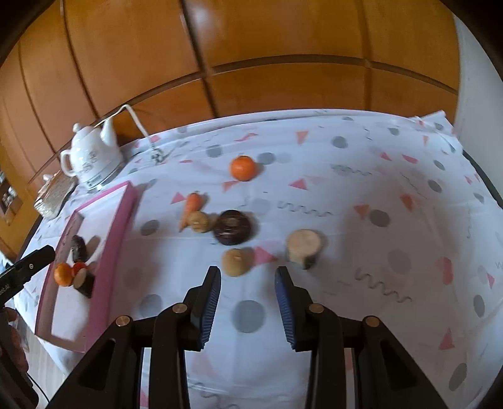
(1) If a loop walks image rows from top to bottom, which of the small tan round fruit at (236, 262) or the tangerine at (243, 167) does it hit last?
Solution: The small tan round fruit
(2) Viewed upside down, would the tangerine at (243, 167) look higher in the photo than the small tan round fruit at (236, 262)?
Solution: No
